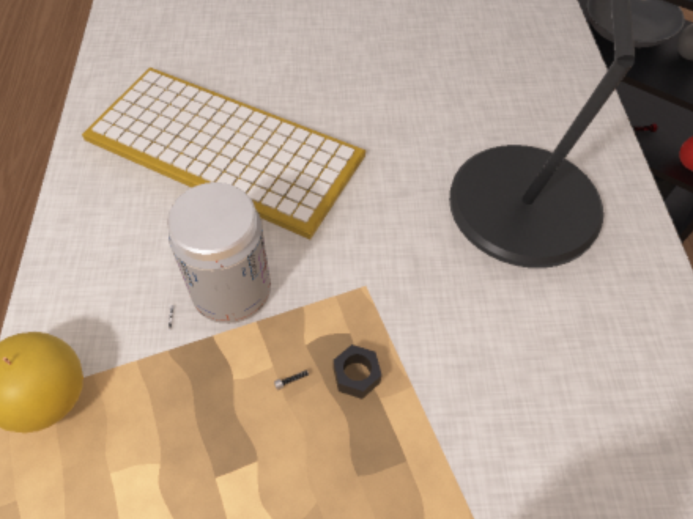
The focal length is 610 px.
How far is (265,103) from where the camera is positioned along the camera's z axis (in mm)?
739

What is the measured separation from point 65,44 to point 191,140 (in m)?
1.282

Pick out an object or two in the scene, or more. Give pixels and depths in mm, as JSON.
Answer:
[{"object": "nut", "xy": [363, 359], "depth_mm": 552}, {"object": "keyboard", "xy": [229, 148], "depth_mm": 676}, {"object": "jar", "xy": [221, 252], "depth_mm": 478}]

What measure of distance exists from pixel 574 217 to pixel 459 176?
12.3 centimetres

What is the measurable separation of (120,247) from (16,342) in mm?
162

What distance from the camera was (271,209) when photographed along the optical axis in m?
0.636

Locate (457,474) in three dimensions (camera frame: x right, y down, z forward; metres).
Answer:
(0.091, 0.177, 0.513)

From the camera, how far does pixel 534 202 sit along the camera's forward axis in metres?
0.644

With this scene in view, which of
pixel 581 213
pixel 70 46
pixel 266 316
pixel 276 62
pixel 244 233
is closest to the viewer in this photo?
pixel 244 233

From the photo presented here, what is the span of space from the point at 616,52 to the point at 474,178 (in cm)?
24.7

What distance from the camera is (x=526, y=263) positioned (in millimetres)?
610

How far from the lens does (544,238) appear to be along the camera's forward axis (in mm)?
620

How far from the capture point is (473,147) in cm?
70.7

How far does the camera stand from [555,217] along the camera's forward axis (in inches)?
24.94

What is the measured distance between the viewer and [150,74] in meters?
0.738

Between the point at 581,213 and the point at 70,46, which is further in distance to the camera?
the point at 70,46

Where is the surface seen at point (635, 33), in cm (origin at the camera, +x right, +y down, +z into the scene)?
(55.7, -43.7, 120.2)

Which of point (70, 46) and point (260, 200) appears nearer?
point (260, 200)
